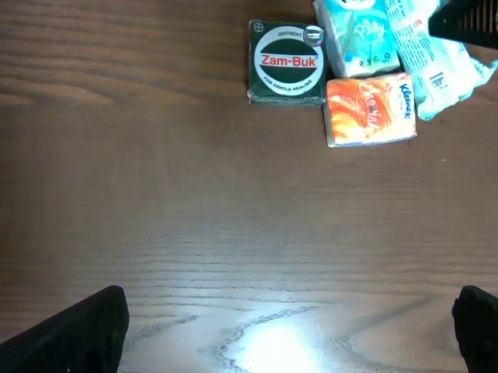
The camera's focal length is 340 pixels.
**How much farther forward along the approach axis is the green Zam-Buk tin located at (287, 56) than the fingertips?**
217 mm.

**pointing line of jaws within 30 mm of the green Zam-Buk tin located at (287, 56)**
No.

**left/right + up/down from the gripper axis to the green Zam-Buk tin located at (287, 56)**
1 mm left, 48 mm up.

